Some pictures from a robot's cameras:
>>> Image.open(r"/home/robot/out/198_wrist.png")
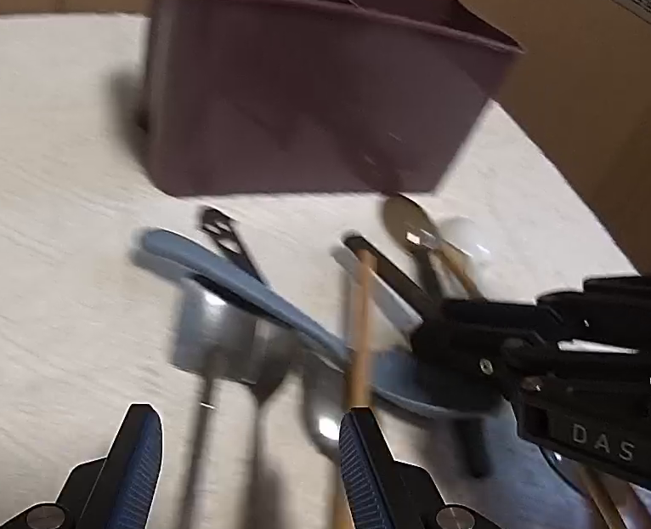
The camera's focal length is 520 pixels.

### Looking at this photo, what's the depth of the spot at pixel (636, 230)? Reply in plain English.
Close to 0.795 meters.

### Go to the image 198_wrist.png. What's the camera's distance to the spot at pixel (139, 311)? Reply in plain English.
Roughly 0.190 meters.

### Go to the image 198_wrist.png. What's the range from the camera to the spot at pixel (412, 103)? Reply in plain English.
Maybe 0.250 meters.

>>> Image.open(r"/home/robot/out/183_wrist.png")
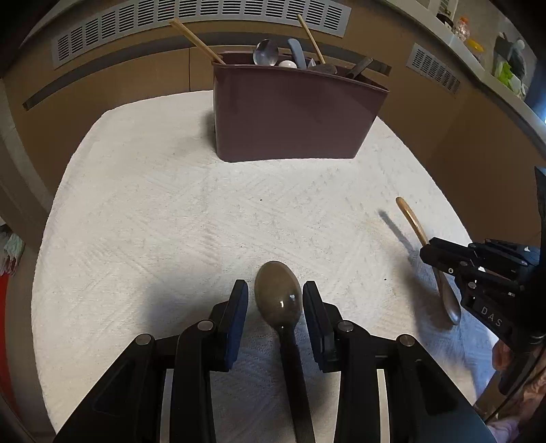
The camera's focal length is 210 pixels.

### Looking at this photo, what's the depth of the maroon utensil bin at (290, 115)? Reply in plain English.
Close to 0.177 meters.

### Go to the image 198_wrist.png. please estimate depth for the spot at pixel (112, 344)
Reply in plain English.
0.177 meters, roughly.

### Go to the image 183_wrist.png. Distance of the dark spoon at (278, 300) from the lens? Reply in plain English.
Somewhere near 0.124 meters.

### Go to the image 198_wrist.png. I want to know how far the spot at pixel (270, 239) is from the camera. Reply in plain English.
The spot at pixel (270, 239) sits about 0.243 meters away.

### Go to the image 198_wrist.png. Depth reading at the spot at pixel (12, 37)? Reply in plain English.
Around 0.304 meters.

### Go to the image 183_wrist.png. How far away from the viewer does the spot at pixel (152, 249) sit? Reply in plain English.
Maybe 0.143 meters.

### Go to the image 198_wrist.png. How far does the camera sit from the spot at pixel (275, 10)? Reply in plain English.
I'd estimate 0.183 meters.

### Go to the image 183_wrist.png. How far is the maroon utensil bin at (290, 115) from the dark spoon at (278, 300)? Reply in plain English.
approx 0.161 meters

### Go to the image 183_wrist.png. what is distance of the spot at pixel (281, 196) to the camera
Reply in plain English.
0.193 meters.

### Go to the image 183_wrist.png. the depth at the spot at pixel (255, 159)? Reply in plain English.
0.215 meters or so.

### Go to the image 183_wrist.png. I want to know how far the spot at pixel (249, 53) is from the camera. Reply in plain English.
The spot at pixel (249, 53) sits about 0.167 meters away.

